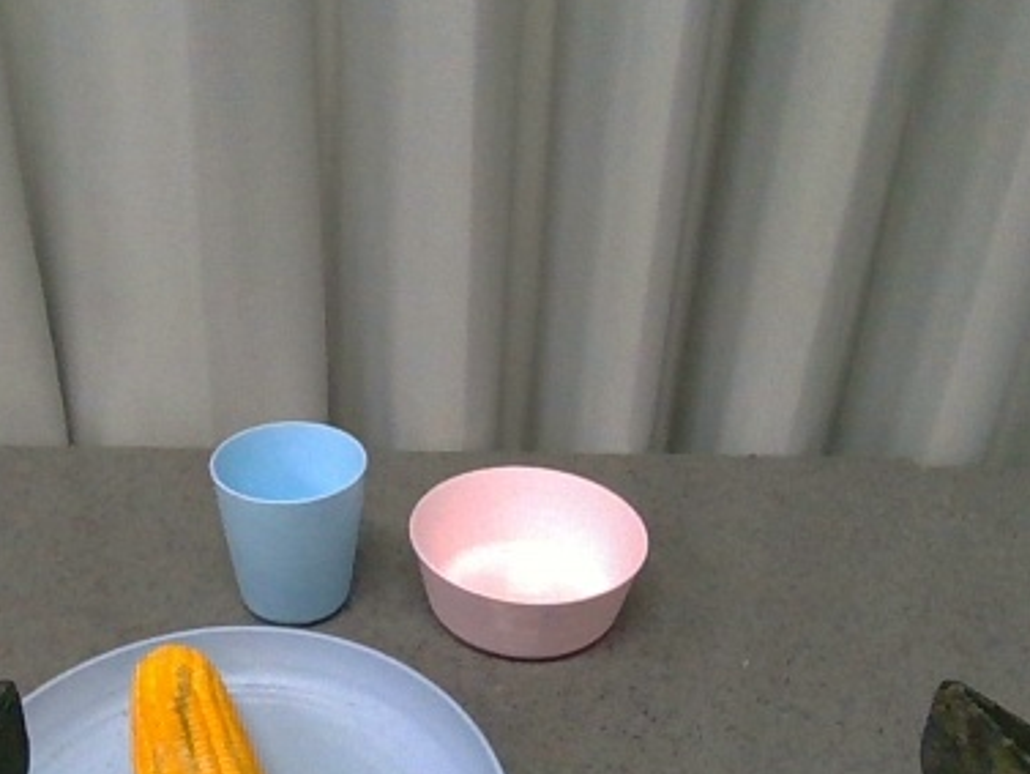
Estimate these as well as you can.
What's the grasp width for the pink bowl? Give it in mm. 113 mm
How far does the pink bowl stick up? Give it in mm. 46 mm
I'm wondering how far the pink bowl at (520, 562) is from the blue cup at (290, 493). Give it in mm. 132 mm
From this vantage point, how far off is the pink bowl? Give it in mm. 599 mm
